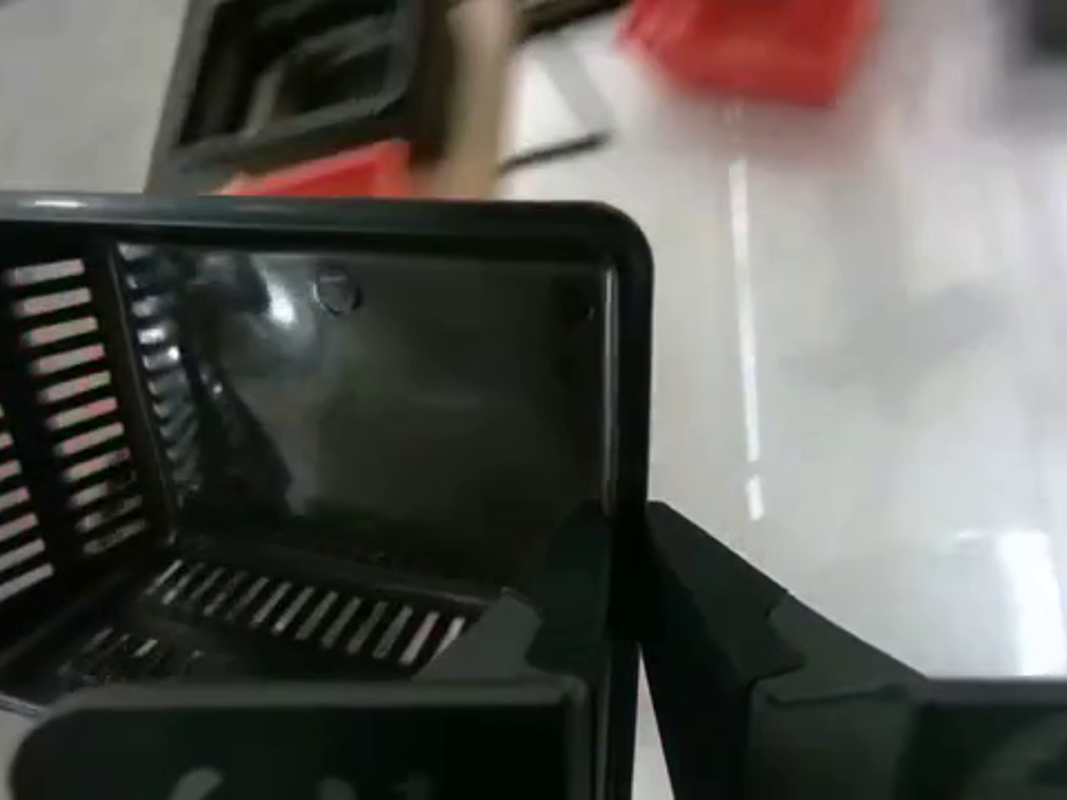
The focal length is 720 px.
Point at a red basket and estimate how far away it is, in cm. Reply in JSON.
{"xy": [761, 47], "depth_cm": 44.8}
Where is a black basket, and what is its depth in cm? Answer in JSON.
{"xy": [158, 534], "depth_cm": 19.4}
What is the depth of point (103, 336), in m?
0.180
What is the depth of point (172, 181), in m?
0.378
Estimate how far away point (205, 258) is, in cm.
16.8
